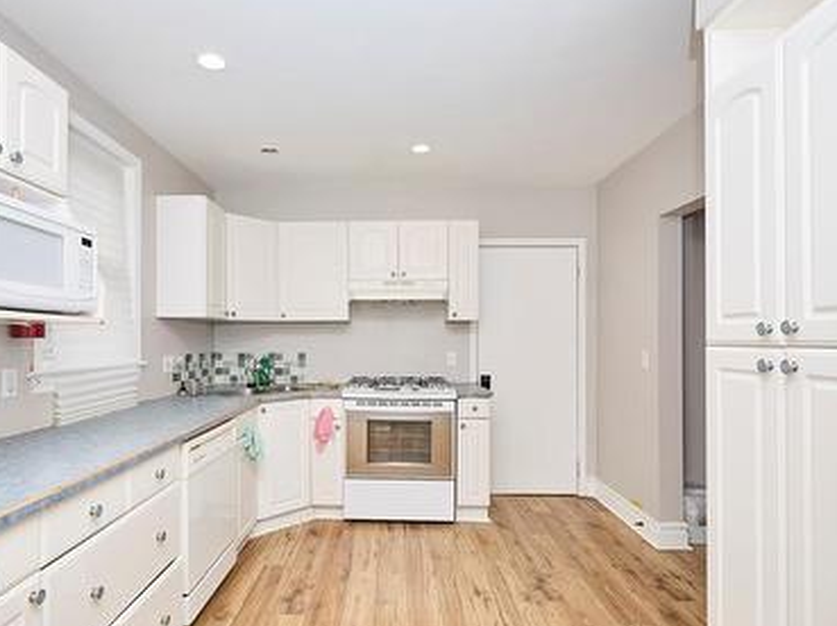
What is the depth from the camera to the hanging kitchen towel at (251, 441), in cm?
313.6
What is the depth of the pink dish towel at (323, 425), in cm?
357.0
